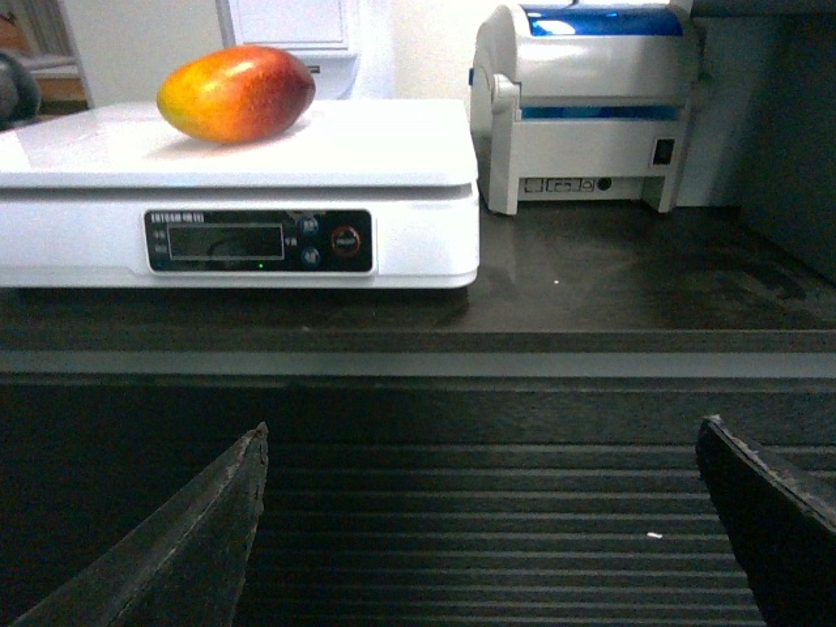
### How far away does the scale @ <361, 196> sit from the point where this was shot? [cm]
About 30.9 centimeters from the camera.

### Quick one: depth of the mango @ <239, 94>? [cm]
The mango @ <239, 94> sits about 32.6 centimeters away.

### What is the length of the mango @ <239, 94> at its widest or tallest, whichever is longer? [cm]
Estimated 10.0 centimeters.

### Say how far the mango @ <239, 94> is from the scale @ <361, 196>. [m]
Best guess: 0.104 meters.

